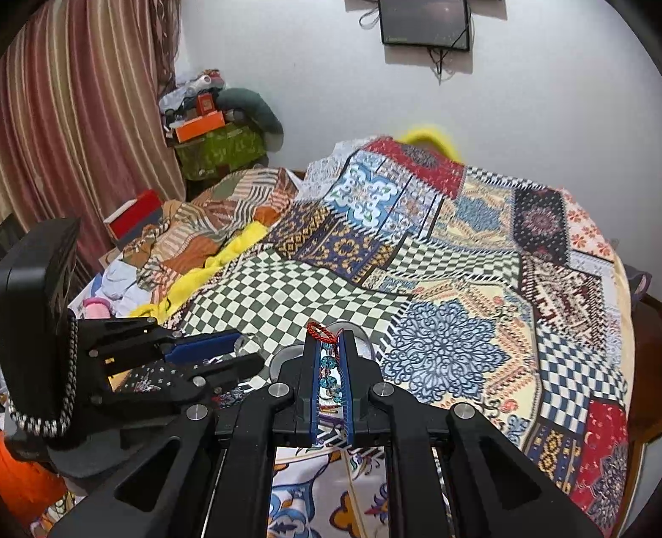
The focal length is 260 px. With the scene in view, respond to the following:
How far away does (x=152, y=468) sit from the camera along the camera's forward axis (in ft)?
0.127

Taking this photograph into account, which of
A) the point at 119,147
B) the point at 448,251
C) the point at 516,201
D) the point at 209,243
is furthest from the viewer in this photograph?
the point at 119,147

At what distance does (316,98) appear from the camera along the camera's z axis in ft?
4.006

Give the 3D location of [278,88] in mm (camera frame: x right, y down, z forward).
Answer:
(-304, -1074, 1257)

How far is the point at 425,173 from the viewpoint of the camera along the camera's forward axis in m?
0.548

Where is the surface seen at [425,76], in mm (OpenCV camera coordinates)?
(438, -884, 901)

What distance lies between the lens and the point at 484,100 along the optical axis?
835 millimetres

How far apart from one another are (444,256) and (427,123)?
0.991 meters

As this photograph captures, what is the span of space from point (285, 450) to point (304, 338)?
0.122 metres

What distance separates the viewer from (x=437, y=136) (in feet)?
3.555

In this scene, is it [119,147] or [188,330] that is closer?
[188,330]

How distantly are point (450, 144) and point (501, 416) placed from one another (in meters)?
1.252

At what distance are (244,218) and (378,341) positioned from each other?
73.8cm

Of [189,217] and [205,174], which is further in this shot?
[205,174]

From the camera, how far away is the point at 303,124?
137.3cm

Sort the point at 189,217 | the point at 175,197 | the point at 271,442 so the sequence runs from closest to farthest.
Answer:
the point at 271,442 < the point at 189,217 < the point at 175,197

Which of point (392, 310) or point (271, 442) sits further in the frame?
point (392, 310)

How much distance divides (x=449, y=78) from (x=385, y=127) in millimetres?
439

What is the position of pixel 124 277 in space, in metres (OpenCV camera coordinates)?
(-0.613, 0.021, 0.598)

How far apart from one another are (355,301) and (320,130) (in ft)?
4.406

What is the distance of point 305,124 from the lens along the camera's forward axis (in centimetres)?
136.8

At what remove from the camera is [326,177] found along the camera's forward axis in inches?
20.57

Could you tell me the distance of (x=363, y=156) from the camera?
51.8 centimetres
